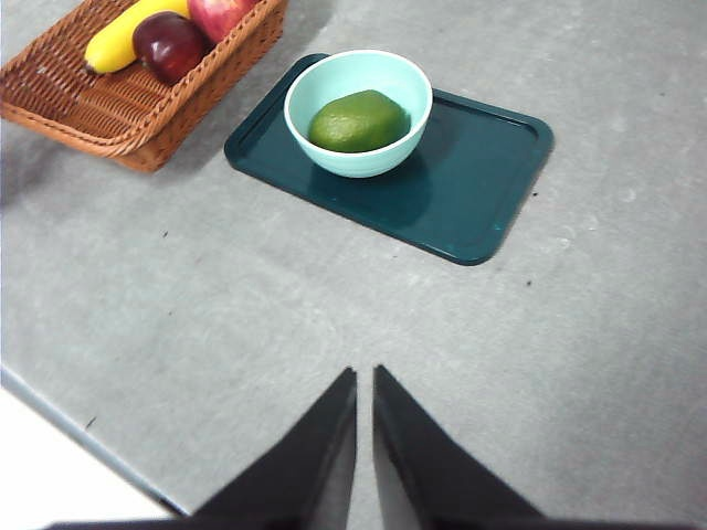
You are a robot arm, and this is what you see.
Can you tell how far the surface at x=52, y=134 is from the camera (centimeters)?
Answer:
The depth is 41.6 centimeters.
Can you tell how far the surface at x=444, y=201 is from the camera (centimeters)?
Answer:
The depth is 41.8 centimeters.
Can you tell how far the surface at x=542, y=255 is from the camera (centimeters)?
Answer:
The depth is 38.8 centimeters.
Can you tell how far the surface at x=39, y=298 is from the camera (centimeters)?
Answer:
The depth is 40.8 centimeters.
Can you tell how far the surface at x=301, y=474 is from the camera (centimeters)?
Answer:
The depth is 7.6 centimeters.
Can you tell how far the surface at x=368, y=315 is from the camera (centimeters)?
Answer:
The depth is 37.5 centimeters.
